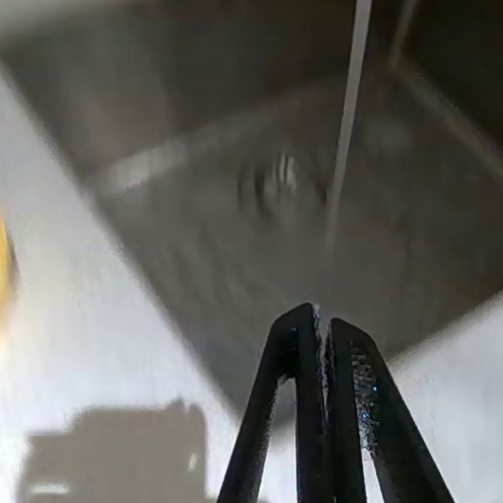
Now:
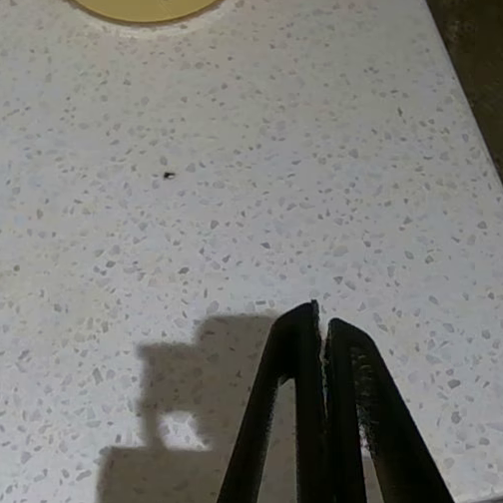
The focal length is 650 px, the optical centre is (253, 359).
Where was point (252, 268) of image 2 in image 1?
out of view
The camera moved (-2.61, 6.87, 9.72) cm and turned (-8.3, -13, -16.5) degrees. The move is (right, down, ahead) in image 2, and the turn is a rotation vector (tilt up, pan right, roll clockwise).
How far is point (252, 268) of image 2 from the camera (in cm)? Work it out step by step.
Match in image 1: out of view, so can't triangulate
Estimated depth ~ 26.3 cm
